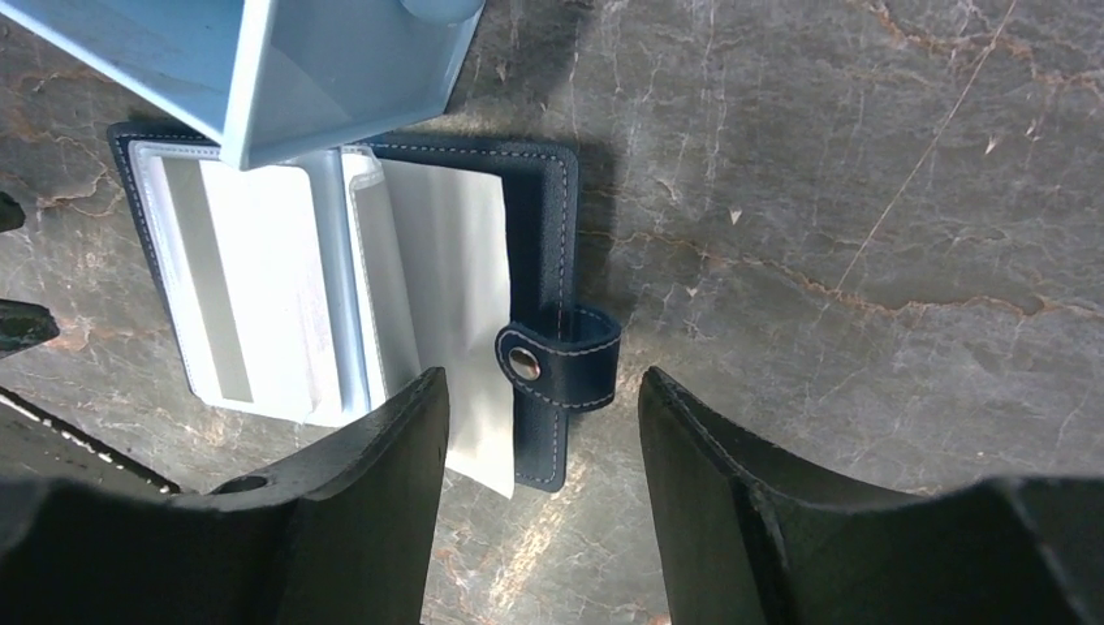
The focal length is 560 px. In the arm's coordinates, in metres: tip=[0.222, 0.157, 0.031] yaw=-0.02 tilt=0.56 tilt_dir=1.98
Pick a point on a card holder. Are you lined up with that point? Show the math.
Card holder: pixel (557, 344)
Going straight down, the gripper lands at: (543, 377)
Gap right in the picture: about 0.005 m
Gap up in the picture: about 0.013 m
Picture right, in the arm's axes = (cos(yaw), sin(yaw)) = (cos(-0.02), sin(-0.02)) = (1.000, -0.020)
Picture up, in the arm's axes = (-sin(yaw), cos(yaw)) = (0.020, 1.000)
Move = gap right * picture right + gap up * picture up = 0.005 * (1.000, -0.020) + 0.013 * (0.020, 1.000) = (0.005, 0.013) m
Goal = tip + move = (0.222, 0.157) + (0.005, 0.013) = (0.227, 0.170) m
Distance to move = sqrt(0.005^2 + 0.013^2) = 0.014 m
Lined up (within 0.02 m)? 0.014 < 0.02, so yes
